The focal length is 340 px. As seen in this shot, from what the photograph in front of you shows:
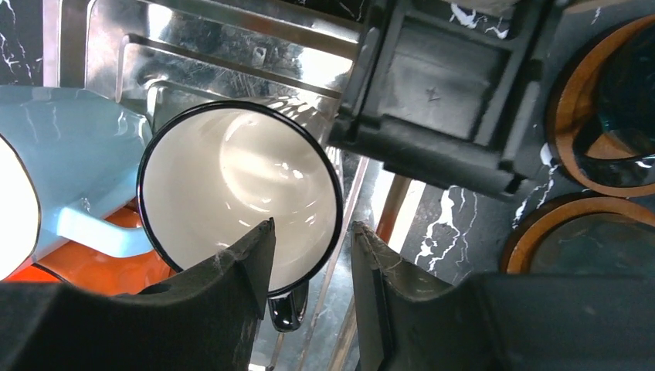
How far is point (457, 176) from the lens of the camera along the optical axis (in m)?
0.081

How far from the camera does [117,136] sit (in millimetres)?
184

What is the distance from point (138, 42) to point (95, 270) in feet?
0.470

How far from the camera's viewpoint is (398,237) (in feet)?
0.784

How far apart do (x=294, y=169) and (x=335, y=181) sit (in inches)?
1.25

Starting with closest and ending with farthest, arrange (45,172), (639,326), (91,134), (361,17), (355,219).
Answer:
(639,326) < (45,172) < (91,134) < (361,17) < (355,219)

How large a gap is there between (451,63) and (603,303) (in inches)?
2.86

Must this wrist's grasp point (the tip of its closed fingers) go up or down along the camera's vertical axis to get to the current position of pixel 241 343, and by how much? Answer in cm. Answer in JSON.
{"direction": "down", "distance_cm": 2.4}

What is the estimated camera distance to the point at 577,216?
0.730 ft

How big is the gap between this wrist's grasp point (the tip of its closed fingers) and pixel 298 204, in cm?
1.9

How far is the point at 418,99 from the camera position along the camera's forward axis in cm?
8.9

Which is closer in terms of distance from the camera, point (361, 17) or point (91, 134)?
point (91, 134)

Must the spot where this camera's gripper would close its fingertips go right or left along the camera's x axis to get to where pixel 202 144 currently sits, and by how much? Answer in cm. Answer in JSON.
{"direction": "left", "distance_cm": 4.7}

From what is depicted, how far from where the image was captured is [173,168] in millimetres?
141

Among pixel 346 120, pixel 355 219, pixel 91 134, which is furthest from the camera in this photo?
pixel 355 219

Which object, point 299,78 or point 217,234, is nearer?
point 217,234

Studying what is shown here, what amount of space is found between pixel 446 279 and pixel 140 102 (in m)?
0.255

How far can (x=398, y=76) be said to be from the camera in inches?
3.44

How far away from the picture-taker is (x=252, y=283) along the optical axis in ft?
0.332

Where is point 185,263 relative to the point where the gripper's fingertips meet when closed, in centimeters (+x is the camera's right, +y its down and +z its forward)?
(-5.7, 1.6, 0.2)

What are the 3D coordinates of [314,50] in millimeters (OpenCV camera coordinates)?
(-8, -87, 210)

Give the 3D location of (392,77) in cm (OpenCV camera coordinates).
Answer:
(1.7, -2.9, 8.7)

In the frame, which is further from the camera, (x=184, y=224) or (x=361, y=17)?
(x=361, y=17)

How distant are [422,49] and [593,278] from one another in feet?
0.233

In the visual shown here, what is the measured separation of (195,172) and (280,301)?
0.242 feet

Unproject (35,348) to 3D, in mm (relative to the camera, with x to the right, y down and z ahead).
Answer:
(-27, 15, 31)

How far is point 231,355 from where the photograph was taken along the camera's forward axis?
7.9 cm
